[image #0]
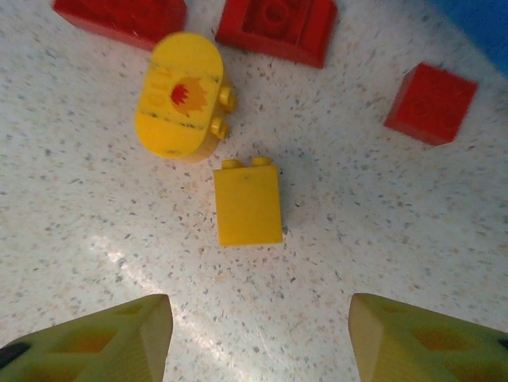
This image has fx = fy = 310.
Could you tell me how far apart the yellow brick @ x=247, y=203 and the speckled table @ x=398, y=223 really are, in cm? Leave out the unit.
9.0
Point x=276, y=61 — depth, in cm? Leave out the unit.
18.1
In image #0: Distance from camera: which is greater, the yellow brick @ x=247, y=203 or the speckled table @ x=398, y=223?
speckled table
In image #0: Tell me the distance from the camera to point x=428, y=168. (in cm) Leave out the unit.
17.6
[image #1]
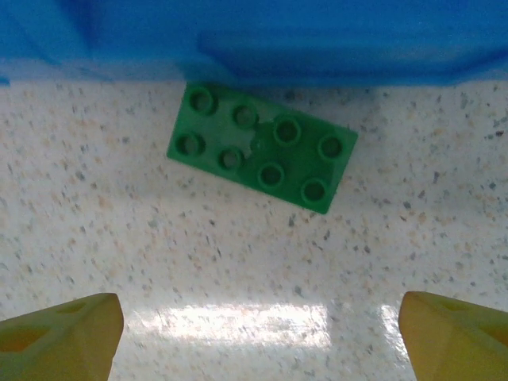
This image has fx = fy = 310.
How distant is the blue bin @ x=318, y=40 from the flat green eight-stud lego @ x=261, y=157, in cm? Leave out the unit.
4.9
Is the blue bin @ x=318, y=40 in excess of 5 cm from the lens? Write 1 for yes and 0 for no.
1
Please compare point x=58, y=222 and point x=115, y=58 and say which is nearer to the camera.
point x=115, y=58
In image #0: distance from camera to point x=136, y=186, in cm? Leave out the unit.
18.9
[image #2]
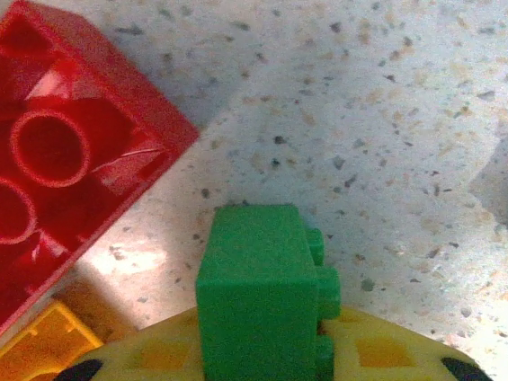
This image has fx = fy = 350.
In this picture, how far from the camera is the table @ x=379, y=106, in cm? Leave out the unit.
7.5
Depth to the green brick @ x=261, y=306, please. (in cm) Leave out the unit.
6.1
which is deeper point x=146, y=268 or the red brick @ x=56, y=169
point x=146, y=268
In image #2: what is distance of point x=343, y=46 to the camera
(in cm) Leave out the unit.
7.1
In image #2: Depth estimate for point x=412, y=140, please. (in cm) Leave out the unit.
7.7
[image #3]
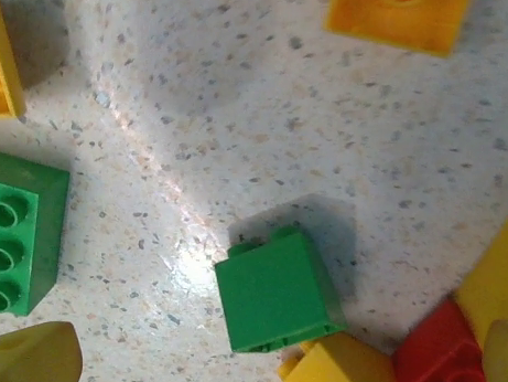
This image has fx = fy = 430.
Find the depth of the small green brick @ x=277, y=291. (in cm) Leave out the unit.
13.2
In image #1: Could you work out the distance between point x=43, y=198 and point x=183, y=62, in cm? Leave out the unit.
11.2
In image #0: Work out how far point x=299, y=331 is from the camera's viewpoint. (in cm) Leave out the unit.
18.4
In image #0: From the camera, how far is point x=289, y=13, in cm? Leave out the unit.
16.0
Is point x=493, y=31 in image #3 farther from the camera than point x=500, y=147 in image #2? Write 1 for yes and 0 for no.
1
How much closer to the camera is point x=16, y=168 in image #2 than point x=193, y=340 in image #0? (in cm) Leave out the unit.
12.8
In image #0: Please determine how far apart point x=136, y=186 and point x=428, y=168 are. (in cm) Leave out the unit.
17.2
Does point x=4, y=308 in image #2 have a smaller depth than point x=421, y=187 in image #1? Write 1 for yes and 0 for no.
1
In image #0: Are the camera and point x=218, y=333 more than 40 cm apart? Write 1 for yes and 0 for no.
0
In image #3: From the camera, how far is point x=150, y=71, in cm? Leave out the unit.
13.2
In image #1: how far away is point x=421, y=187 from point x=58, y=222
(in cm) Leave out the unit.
16.3
